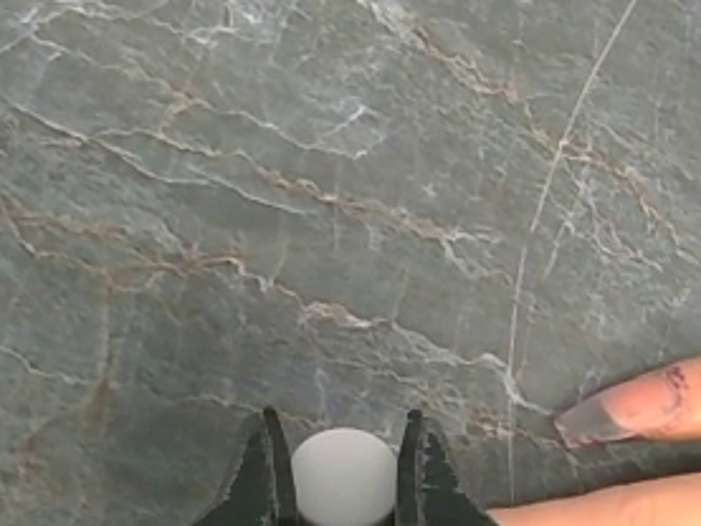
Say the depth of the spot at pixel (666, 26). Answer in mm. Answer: 226 millimetres
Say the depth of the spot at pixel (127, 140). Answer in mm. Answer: 174 millimetres
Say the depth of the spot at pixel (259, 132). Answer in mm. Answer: 184 millimetres
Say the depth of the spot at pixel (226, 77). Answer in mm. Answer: 184 millimetres
